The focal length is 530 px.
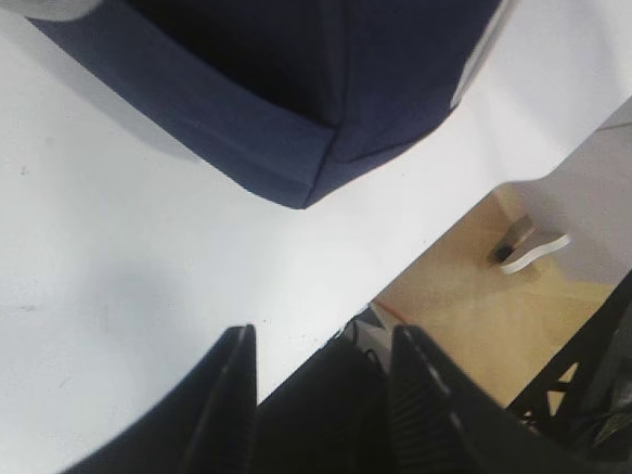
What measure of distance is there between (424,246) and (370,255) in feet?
0.153

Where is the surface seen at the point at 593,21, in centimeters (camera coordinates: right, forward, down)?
(24.6, 47.2, -19.1)

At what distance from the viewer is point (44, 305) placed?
0.294 metres

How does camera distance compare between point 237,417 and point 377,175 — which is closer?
point 237,417

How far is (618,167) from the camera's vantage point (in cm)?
102.4

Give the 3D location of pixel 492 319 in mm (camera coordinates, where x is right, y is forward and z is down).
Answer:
(451, 1371, 210)

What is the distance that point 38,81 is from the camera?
29.2 cm

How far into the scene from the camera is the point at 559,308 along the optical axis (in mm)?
1461

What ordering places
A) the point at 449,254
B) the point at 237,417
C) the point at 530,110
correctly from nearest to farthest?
the point at 237,417 < the point at 530,110 < the point at 449,254

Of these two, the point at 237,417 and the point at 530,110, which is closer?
the point at 237,417

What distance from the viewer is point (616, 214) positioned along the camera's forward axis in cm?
110.9

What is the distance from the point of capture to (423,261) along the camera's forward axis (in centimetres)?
123.9

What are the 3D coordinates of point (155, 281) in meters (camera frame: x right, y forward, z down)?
(-0.095, 0.318, 0.026)

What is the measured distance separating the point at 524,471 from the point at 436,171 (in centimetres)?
35.0

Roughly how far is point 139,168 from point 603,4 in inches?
16.95

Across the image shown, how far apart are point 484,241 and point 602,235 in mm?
259

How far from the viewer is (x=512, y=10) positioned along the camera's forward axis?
42.8 centimetres

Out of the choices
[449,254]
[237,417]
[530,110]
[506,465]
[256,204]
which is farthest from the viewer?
[449,254]

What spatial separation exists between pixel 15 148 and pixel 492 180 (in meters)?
0.331

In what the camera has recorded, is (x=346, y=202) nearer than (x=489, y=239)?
Yes

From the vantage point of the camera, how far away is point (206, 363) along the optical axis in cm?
9.9

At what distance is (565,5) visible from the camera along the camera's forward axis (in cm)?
45.6

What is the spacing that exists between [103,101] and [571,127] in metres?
0.376
